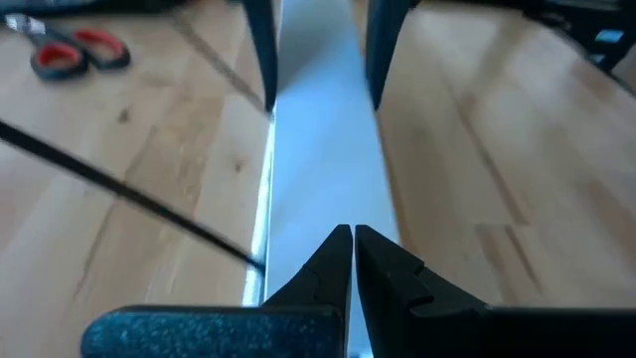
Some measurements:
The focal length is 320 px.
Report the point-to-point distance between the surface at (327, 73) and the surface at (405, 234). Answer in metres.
0.107

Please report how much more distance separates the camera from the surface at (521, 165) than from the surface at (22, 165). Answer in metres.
0.062

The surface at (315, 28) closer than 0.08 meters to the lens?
no

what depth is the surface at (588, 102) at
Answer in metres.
0.350

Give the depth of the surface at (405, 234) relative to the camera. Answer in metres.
0.200

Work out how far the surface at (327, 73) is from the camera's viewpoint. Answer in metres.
0.176

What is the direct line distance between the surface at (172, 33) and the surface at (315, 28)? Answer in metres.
0.217

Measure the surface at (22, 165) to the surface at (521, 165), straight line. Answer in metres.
0.357

